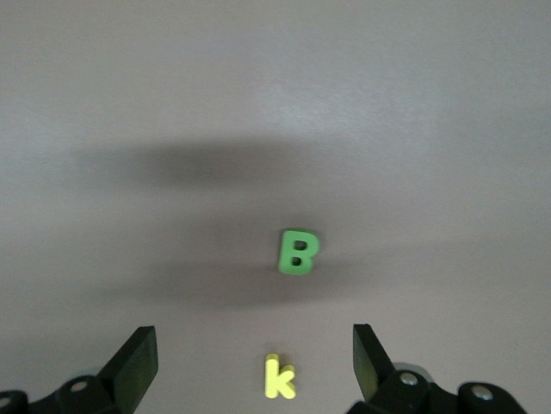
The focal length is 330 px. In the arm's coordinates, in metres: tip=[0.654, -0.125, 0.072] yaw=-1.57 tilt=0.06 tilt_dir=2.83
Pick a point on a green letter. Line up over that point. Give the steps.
Green letter: at (299, 243)
Spot straight below the gripper: (263, 273)
Gap right in the image ~ 0.026 m
Gap up in the image ~ 0.022 m
Image right, in the arm's axes = (cos(yaw), sin(yaw)) = (cos(-1.57), sin(-1.57)) = (0.001, -1.000)
Image up, in the arm's axes = (-sin(yaw), cos(yaw)) = (1.000, 0.001)
Move = gap right * image right + gap up * image up = 0.026 * (0.001, -1.000) + 0.022 * (1.000, 0.001) = (0.022, -0.026) m
Goal = tip + move = (0.654, -0.125) + (0.022, -0.026) = (0.676, -0.151) m
Distance to move = sqrt(0.022**2 + (-0.026)**2) = 0.034 m
Lined up before moving (within 0.02 m)? 0.034 >= 0.02, so no
